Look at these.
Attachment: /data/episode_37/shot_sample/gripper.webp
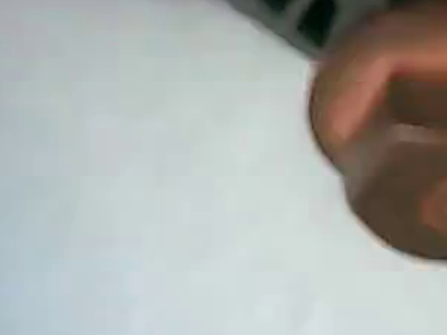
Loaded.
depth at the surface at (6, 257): 25.4cm
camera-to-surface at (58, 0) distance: 25.3cm
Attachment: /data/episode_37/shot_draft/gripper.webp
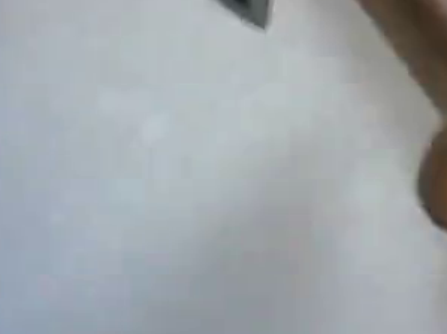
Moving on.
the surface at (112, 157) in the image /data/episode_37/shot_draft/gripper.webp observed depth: 16.7cm
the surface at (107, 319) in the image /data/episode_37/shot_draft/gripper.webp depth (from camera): 19.2cm
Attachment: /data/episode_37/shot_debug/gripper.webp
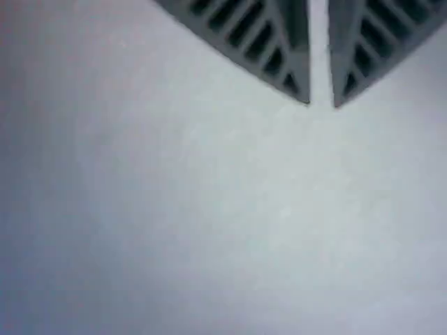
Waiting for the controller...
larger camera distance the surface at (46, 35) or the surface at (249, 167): The surface at (46, 35)
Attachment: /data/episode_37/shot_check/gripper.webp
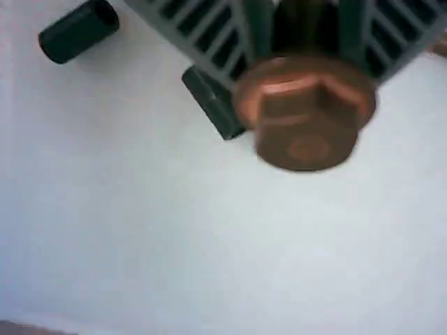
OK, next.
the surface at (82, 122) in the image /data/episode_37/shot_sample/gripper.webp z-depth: 25.1cm
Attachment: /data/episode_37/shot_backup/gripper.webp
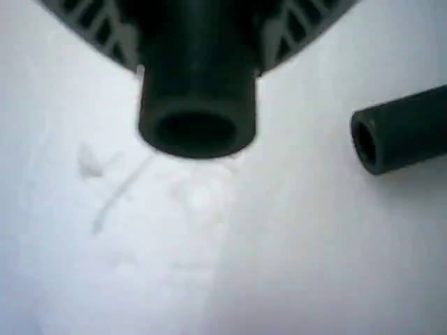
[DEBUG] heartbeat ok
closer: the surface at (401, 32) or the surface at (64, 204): The surface at (401, 32)
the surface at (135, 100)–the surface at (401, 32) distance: 15.8cm
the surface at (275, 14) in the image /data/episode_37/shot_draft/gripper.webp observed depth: 14.3cm
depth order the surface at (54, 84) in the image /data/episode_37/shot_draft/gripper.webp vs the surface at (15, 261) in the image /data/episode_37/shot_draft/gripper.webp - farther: The surface at (15, 261) in the image /data/episode_37/shot_draft/gripper.webp
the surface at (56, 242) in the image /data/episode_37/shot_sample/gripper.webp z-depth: 25.1cm
